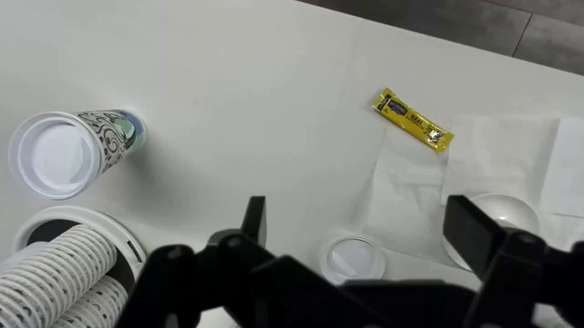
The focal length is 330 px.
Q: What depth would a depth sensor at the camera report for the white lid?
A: 49.8 centimetres.
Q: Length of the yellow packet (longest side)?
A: 10.9 centimetres.
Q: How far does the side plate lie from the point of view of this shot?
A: 42.7 centimetres.
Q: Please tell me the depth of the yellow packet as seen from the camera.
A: 41.4 centimetres.
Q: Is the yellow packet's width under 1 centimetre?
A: Nope.
